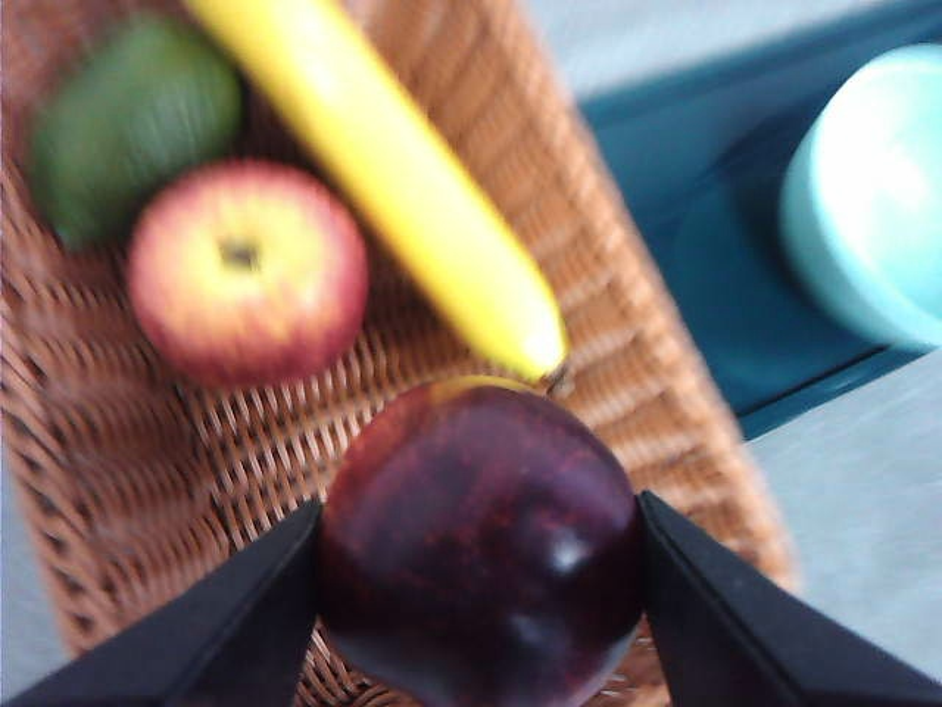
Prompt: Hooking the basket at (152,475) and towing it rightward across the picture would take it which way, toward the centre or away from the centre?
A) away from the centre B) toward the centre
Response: B

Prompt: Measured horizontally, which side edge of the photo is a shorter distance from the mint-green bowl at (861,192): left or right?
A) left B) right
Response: B

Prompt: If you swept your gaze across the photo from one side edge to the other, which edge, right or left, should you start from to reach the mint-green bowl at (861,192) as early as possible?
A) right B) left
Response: A

